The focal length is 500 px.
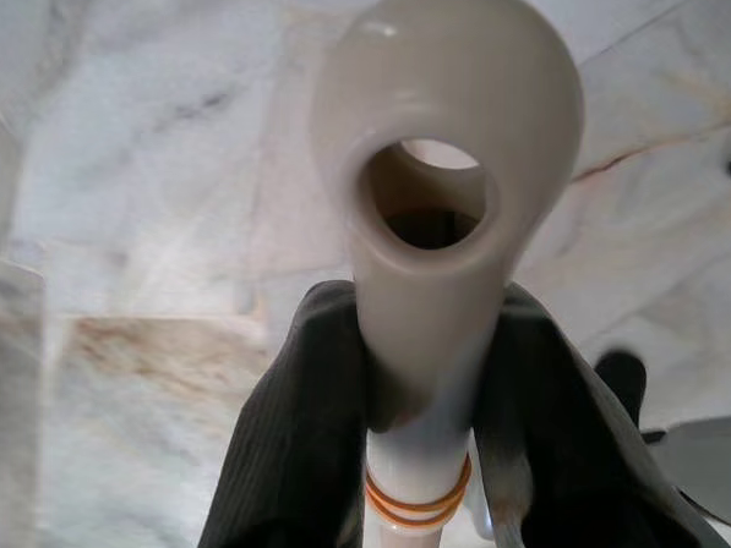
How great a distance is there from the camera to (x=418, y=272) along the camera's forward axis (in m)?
0.062

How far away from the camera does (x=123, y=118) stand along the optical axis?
26.63 inches

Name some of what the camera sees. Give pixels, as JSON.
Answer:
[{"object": "cream handle", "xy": [442, 162]}]

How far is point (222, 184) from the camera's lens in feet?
2.190

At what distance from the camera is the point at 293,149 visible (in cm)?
66.0

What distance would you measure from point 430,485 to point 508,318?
0.149 ft

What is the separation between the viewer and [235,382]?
0.669m

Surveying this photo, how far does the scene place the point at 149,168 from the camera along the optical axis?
0.674 meters

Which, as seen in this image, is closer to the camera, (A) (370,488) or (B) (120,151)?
(A) (370,488)

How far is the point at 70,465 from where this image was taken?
682 millimetres

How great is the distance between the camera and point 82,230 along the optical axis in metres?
0.681

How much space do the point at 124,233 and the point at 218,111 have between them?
0.205 m

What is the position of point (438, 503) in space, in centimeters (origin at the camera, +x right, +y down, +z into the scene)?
(1.6, 4.9, 10.6)

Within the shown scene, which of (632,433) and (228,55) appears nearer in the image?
(632,433)

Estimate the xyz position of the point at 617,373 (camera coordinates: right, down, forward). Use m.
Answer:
(0.319, 0.126, 0.623)

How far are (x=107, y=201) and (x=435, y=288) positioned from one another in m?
0.718

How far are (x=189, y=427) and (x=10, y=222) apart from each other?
0.368m

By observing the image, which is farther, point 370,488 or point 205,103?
point 205,103
